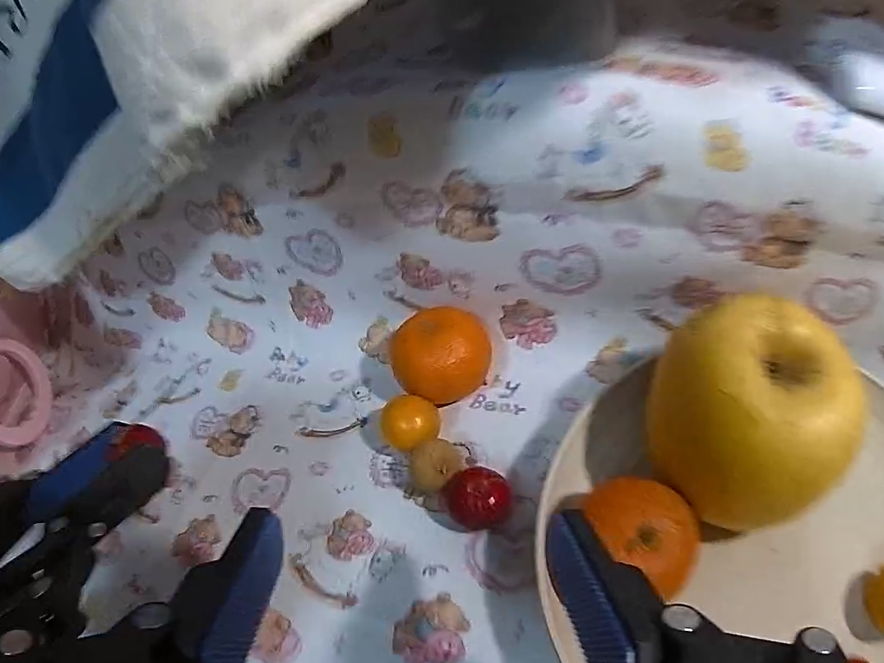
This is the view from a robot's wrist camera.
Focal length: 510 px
How much is the width of the small yellow fruit seen at (x=407, y=421), in centimetres? No need to be exact. Reply in plain English. 3 cm wide.
Distance from camera: which is greater, the large yellow apple or the red fruit seen at (x=476, y=496)? Reply in plain English. The red fruit, it's more distant.
Can you tell whether the red fruit seen at (x=476, y=496) is broader than 1.2 cm? Yes or no? Yes.
